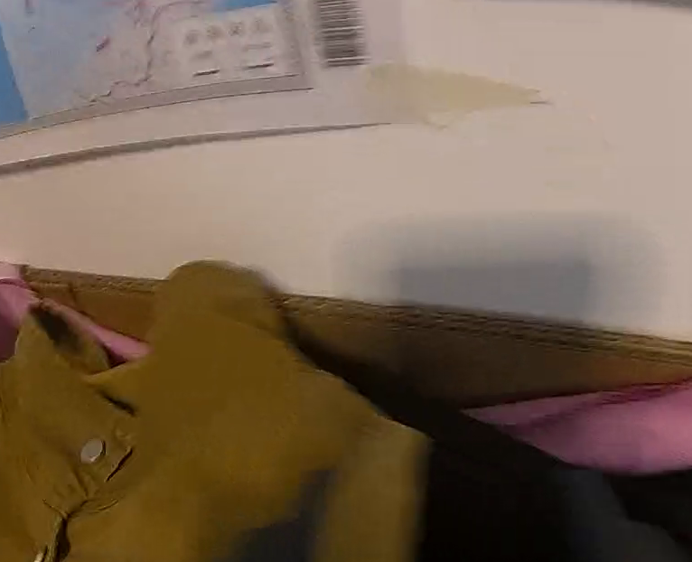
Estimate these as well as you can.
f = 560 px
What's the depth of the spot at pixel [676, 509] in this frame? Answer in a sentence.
The z-distance from the camera to the spot at pixel [676, 509] is 16.4 centimetres.
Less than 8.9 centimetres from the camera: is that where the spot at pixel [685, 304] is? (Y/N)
N
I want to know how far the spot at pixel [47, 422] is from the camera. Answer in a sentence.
The spot at pixel [47, 422] has a depth from the camera of 22.8 centimetres.
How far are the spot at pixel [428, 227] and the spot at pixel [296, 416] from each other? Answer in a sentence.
The vector from the spot at pixel [428, 227] to the spot at pixel [296, 416] has a length of 8.3 centimetres.
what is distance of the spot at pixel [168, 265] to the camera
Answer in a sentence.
The z-distance from the camera to the spot at pixel [168, 265] is 27.2 centimetres.
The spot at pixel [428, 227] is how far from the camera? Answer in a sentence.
The distance from the camera to the spot at pixel [428, 227] is 20.5 centimetres.
